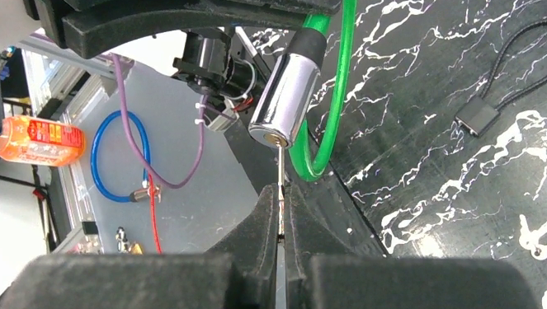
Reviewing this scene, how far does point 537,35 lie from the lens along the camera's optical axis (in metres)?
0.361

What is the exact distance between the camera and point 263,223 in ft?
0.326

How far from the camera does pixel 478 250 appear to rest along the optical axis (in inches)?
14.45

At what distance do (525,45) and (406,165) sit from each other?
0.179 metres

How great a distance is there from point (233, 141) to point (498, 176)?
1.225 feet

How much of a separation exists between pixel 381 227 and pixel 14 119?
2.401 feet

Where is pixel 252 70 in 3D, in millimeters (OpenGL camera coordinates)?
(-33, 130, -550)

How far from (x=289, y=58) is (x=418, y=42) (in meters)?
0.335

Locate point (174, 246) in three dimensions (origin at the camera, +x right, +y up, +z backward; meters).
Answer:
(-0.170, -0.158, -0.624)

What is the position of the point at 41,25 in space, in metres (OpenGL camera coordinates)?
(-0.098, 0.055, -0.153)

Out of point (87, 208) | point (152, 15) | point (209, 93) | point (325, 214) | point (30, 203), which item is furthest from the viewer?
point (30, 203)

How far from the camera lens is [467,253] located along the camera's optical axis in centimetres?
37.2

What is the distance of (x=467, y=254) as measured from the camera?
1.221 feet

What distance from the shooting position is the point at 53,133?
2.531 ft

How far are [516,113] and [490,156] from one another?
0.052 m

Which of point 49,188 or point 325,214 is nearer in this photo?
point 325,214

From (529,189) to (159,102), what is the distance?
2.006 feet

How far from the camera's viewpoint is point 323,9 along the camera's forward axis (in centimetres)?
16.9

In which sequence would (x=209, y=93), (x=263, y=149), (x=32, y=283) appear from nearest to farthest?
(x=32, y=283) < (x=209, y=93) < (x=263, y=149)

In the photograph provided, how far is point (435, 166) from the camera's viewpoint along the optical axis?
0.403 metres

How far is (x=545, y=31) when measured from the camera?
0.357 metres

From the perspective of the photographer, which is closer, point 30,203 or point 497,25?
point 497,25

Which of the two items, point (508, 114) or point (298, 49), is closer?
point (298, 49)
